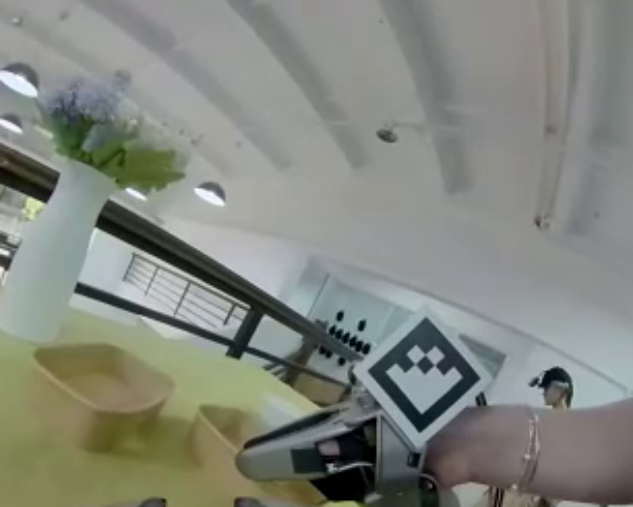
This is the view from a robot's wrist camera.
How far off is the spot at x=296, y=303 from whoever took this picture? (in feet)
20.0 feet.

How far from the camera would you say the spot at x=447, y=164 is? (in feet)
13.8 feet.

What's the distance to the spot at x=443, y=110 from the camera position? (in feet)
11.6 feet.

